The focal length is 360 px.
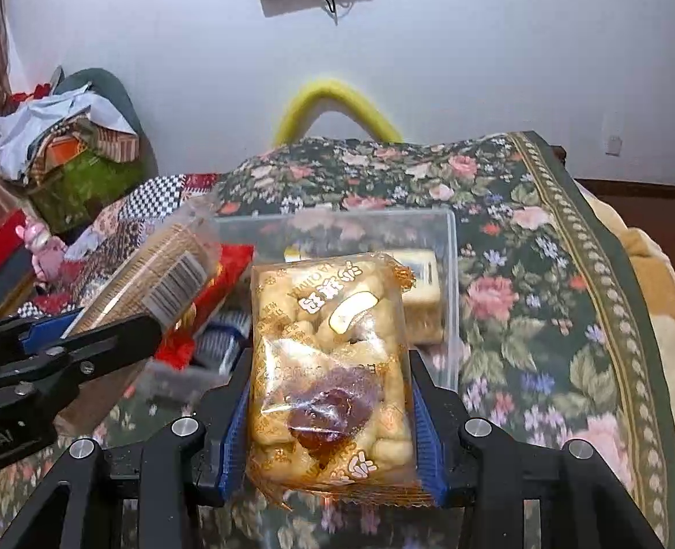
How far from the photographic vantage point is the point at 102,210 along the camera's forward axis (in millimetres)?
1023

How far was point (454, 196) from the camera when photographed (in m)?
0.452

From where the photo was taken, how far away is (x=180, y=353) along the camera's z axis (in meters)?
0.211

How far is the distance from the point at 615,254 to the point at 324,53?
4.083 ft

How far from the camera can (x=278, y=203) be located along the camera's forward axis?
0.457m

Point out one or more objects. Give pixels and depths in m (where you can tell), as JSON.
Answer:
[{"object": "clear bin", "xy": [448, 295]}, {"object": "floral bedspread", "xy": [540, 295], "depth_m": 0.271}]

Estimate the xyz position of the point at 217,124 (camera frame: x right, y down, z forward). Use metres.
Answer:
(-0.527, -0.658, 1.412)

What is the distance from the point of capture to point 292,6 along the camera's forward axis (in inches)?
40.84

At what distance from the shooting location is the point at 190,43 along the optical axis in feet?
3.800

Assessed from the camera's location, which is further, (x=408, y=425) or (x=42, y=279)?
(x=42, y=279)

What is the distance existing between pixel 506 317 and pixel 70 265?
1.063 meters

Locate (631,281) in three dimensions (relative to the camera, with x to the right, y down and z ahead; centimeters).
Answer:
(27.1, 0.6, 24.6)

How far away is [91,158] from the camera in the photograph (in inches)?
48.21

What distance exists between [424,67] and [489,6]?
14.43 inches

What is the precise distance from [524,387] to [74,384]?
0.255 meters

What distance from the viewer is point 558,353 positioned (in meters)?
0.225

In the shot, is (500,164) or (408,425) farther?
(500,164)

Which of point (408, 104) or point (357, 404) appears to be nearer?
point (357, 404)
